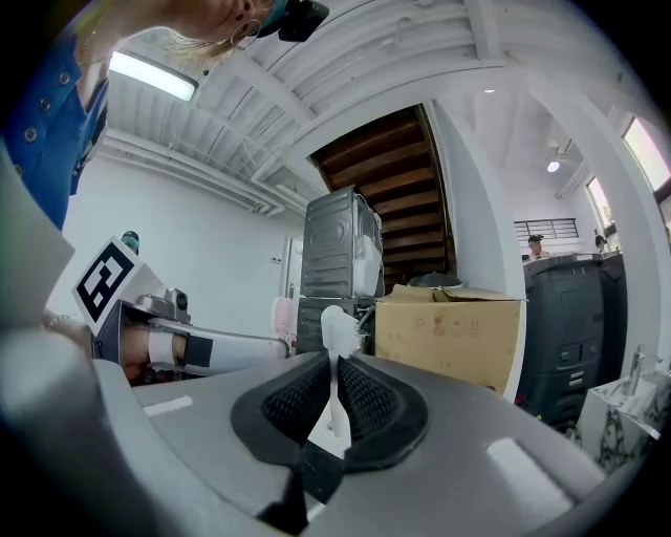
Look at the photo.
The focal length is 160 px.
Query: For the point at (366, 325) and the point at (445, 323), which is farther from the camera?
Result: The point at (366, 325)
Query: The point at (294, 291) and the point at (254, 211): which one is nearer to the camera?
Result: The point at (254, 211)
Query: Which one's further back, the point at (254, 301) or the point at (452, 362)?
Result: The point at (254, 301)
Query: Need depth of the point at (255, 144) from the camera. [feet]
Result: Around 4.9 feet
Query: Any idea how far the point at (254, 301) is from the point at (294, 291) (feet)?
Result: Around 2.7 feet
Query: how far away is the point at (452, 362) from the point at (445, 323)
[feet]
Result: Around 0.5 feet
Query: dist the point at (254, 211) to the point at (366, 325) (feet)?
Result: Around 8.5 feet
